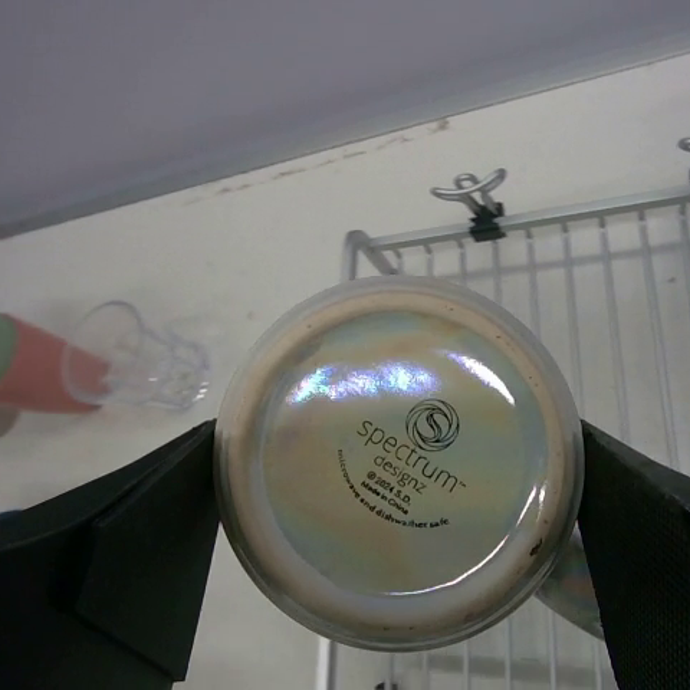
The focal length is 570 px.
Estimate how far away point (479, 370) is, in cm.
12.3
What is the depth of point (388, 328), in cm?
12.5
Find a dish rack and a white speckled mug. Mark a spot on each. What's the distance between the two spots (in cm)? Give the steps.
Dish rack: at (687, 308), depth ~ 37.2 cm
White speckled mug: at (400, 463), depth ~ 12.2 cm
Difference across the image ~ 19.7 cm
Depth difference = 37.2 - 12.2 = 25.0 cm
Straight-line distance = sqrt(difference across the image**2 + depth difference**2) = sqrt(19.7**2 + 25.0**2) = 31.8 cm
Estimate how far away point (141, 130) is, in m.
0.569
